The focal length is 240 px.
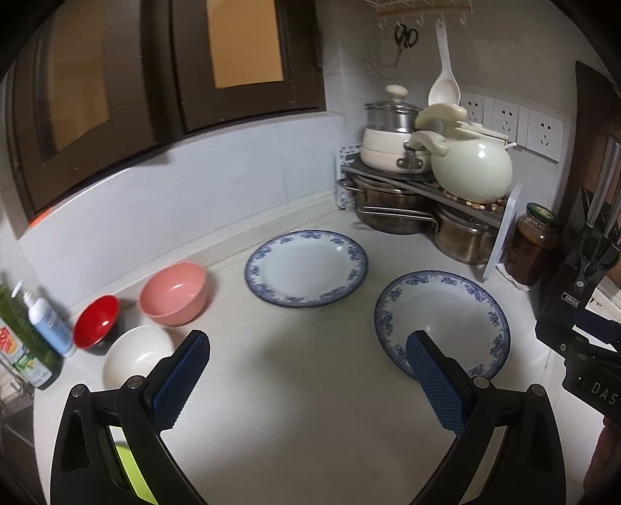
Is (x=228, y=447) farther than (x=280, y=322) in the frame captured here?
No

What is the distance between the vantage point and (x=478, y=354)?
237 mm

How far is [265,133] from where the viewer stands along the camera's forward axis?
1.319ft

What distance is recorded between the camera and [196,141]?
33.6 cm

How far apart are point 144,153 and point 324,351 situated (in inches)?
16.27

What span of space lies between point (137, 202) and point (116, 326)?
20.8 centimetres

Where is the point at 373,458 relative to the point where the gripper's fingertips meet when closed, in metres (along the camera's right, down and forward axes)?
(0.066, 0.159, 0.041)

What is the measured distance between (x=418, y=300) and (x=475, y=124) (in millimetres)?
302

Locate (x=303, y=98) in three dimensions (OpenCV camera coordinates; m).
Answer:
(-0.010, -0.388, 0.463)

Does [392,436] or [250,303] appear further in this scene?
[250,303]

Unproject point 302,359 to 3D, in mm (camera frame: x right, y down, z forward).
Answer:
(-7, 118, 280)

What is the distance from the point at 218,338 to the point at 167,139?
1.183 feet

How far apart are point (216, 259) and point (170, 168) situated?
0.202 m

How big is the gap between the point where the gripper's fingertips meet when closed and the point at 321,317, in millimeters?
206

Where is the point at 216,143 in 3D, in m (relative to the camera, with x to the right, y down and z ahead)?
(-0.160, -0.211, 0.359)

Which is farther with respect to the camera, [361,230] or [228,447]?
[361,230]

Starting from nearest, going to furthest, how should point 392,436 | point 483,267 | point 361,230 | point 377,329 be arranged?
point 392,436 < point 377,329 < point 483,267 < point 361,230

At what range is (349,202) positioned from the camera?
0.576 meters

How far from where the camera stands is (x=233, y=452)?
0.607 ft

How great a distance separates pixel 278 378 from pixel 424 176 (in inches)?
16.73

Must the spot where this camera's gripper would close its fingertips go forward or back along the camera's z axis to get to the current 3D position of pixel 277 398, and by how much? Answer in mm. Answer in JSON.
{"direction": "forward", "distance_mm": 109}

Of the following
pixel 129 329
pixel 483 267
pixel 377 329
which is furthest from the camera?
pixel 483 267

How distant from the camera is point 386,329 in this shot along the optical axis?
0.289 metres

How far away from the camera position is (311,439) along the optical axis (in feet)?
0.646

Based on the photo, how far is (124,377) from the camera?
0.230 meters

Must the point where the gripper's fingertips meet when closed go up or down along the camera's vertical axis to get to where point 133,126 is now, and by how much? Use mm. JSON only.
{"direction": "up", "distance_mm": 236}

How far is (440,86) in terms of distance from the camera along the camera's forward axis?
298 mm
